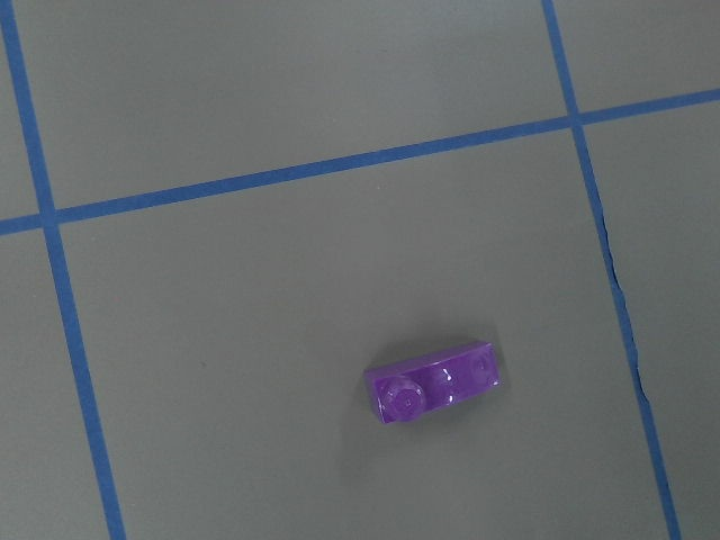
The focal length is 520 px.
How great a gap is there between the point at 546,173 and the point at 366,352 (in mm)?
199

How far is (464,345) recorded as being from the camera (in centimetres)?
38.8

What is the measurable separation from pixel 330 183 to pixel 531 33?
0.674ft

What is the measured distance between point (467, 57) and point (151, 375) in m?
0.332

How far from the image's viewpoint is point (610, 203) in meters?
0.420

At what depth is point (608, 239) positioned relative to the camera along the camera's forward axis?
16.44 inches

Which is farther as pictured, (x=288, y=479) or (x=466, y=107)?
(x=466, y=107)

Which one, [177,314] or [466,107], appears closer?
[177,314]

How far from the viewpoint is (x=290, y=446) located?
370 mm

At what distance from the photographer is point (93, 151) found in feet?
1.182

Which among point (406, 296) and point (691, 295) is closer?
point (406, 296)

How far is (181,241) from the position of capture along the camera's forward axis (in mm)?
366

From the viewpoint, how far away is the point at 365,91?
0.393m

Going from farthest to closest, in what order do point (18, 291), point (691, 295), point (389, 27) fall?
1. point (691, 295)
2. point (389, 27)
3. point (18, 291)

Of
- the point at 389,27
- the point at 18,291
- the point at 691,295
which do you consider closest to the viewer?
the point at 18,291

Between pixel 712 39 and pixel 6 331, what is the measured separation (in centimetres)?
59.4

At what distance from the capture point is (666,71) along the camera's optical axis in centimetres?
43.5

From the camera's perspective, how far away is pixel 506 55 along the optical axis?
1.355 feet

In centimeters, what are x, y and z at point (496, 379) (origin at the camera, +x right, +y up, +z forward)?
(9.7, -7.6, 37.4)

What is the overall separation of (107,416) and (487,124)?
0.348 metres

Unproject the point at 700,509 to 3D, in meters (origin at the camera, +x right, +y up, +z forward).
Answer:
(0.272, -0.189, 0.416)

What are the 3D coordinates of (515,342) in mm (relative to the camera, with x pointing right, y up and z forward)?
(119, -53, 401)

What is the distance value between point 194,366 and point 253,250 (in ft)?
0.297
